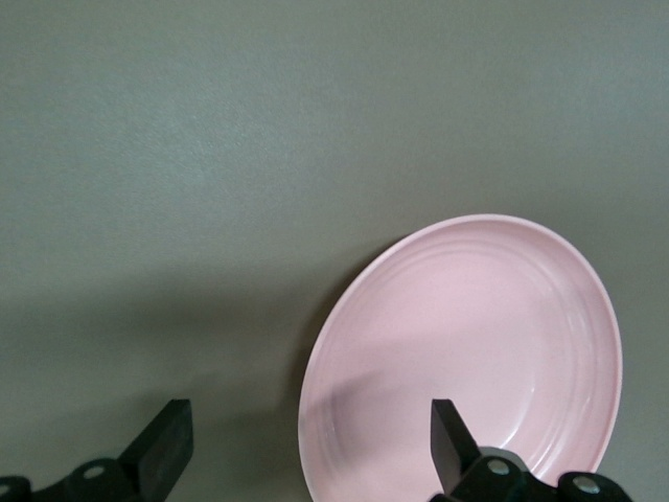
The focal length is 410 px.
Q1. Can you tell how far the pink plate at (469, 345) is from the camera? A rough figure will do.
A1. Depth: 0.23 m.

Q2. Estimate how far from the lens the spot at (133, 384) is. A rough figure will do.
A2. About 0.18 m from the camera.

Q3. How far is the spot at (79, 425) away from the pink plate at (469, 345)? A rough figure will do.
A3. The distance is about 0.20 m.

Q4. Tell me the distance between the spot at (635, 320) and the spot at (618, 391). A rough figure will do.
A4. Roughly 0.06 m in a straight line.

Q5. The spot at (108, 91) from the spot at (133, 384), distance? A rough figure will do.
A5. Roughly 0.13 m.

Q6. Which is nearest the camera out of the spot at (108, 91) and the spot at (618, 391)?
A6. It's the spot at (108, 91).

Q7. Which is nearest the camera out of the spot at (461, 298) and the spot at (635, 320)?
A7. It's the spot at (461, 298).

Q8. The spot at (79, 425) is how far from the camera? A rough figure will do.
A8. I'd estimate 0.18 m.

